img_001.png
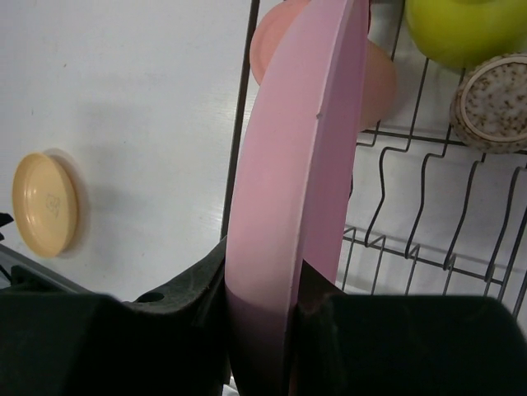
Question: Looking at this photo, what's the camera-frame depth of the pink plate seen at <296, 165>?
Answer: 75 mm

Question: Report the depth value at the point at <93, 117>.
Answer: 540 mm

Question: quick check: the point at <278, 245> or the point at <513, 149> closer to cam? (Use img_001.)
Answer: The point at <278, 245>

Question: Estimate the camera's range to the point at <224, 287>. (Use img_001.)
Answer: 86 mm

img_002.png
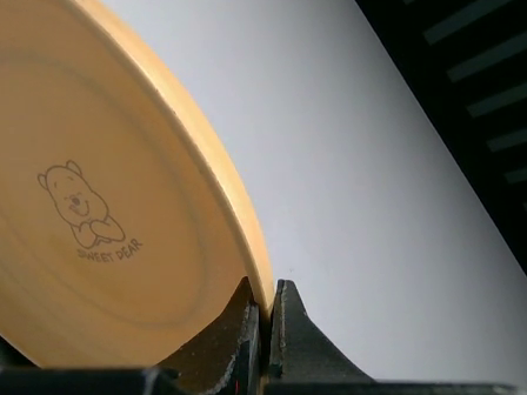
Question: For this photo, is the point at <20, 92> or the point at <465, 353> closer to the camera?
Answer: The point at <20, 92>

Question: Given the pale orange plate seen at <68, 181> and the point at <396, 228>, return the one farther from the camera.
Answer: The point at <396, 228>

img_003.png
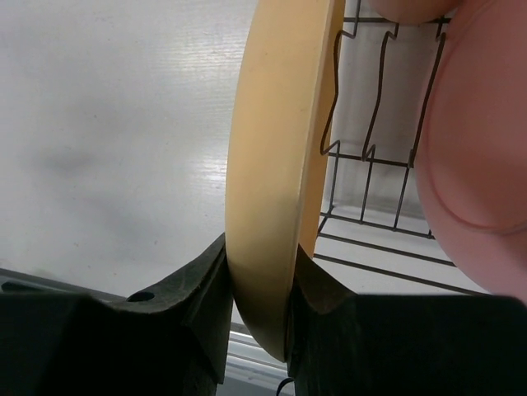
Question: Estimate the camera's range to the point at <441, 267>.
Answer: 316 mm

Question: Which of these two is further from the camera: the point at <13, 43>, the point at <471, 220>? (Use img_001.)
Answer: The point at <13, 43>

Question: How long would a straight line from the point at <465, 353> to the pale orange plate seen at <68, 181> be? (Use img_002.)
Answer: 1551 mm

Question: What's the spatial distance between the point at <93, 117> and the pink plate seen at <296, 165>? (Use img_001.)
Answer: 569 mm

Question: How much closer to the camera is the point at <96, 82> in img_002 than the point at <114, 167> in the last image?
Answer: 282 mm

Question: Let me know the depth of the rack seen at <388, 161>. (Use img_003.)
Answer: 293 mm

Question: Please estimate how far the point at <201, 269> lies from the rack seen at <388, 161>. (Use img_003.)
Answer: 241 mm

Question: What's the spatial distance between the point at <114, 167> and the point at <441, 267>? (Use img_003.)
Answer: 402 mm

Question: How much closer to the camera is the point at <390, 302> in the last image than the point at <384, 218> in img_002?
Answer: 1335 mm

